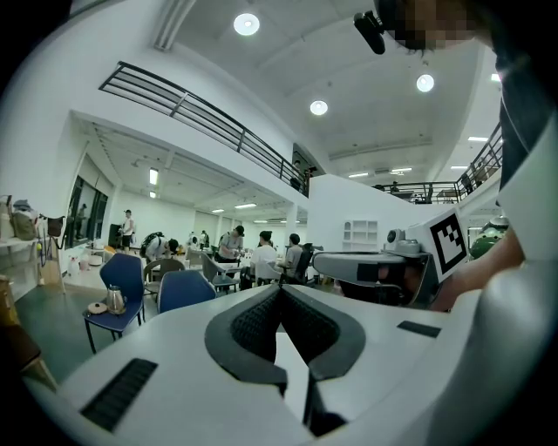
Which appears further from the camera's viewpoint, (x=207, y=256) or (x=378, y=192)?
(x=378, y=192)

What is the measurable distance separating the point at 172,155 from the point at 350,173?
9.077m

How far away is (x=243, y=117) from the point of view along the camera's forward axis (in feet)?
9.984

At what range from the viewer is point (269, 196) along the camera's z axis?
15.275ft

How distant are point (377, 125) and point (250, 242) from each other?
8709 millimetres

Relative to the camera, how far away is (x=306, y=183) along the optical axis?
547.9 centimetres

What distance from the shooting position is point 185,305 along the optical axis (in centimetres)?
73.4

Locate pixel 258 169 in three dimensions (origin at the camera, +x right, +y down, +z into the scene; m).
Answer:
(-0.549, -1.341, 3.224)

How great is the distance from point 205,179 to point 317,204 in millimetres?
3877

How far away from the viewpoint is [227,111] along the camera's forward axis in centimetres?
265.1

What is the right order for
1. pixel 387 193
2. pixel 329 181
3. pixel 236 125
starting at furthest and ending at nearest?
pixel 329 181 → pixel 387 193 → pixel 236 125

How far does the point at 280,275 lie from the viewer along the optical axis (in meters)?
2.196

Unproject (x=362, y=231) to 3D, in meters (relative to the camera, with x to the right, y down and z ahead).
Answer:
(2.490, 0.299, 3.599)

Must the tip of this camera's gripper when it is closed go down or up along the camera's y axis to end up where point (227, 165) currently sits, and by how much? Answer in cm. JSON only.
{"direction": "up", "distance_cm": 123.7}

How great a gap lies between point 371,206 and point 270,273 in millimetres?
3657

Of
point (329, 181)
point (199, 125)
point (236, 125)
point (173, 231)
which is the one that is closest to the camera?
point (199, 125)

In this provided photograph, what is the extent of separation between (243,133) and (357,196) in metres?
3.891

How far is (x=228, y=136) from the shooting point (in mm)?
2739

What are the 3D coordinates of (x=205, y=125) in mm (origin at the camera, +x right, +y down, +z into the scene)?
(-1618, -2101, 2253)

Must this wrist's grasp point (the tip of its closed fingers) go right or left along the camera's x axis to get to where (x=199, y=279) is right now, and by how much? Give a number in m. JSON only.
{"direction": "left", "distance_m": 0.662}

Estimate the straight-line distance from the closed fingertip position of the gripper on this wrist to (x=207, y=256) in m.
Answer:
1.957

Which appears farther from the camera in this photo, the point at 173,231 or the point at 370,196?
the point at 173,231

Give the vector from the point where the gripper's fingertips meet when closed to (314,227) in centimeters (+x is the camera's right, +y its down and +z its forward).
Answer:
(122.7, 17.5, 451.5)

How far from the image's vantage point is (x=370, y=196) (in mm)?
3689

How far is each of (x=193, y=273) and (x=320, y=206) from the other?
4445 millimetres

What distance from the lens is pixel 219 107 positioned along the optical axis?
244.8cm

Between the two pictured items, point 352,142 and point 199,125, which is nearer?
point 199,125
